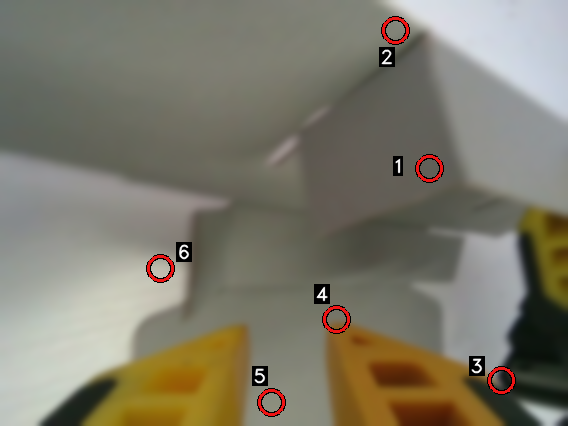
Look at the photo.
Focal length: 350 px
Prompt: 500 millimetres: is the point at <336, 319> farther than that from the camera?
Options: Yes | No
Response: No

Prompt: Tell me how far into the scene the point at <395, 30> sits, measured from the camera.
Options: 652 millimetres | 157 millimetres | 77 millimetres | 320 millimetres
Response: 77 millimetres

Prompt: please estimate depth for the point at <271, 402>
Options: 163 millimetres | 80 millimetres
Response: 163 millimetres

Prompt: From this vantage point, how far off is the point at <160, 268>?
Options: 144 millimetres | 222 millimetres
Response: 144 millimetres

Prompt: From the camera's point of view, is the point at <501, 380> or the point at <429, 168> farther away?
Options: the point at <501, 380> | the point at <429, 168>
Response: the point at <501, 380>

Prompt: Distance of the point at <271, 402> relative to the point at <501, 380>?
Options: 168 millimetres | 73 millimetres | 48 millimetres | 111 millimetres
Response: 111 millimetres

